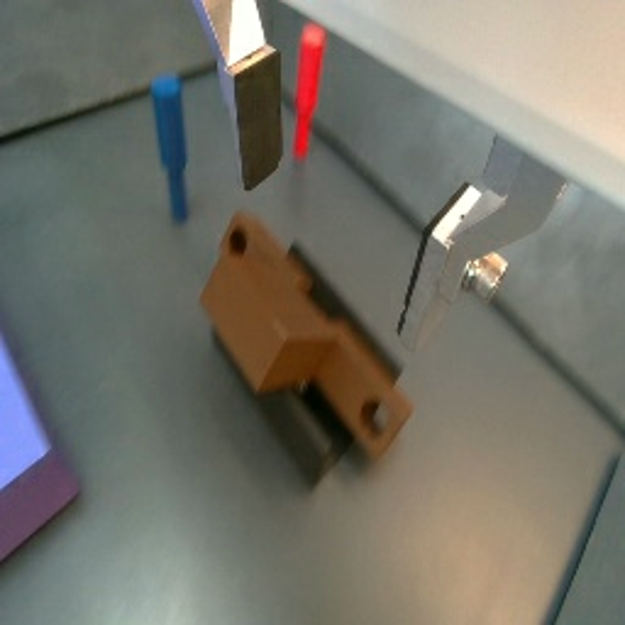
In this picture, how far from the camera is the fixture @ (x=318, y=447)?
230 millimetres from the camera.
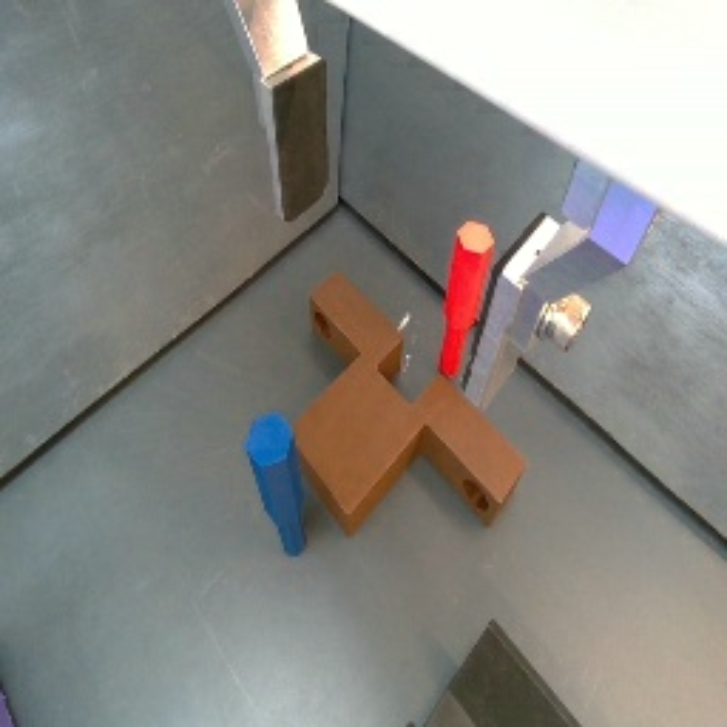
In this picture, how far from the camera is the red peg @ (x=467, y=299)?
289 millimetres from the camera.
